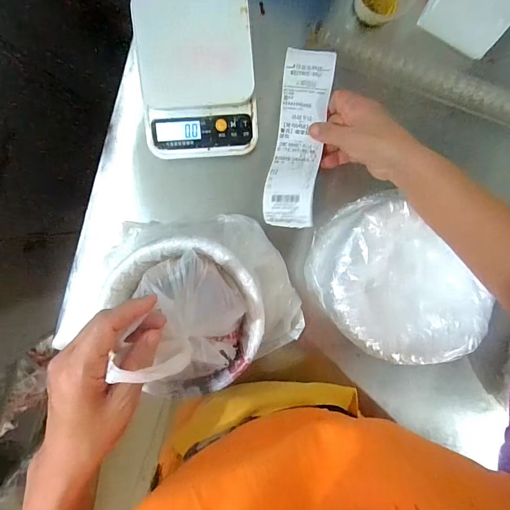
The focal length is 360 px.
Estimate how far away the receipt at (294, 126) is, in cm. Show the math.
Opposite edges: (311, 50), (284, 227)
Physical span ≈ 20.6 cm
Span in the image = sqrt((311 - 284)^2 + (227 - 50)^2) = 179 px
Distance = focal length * physical span / span in the image = 360 * 20.6 / 179 = 41.4 cm
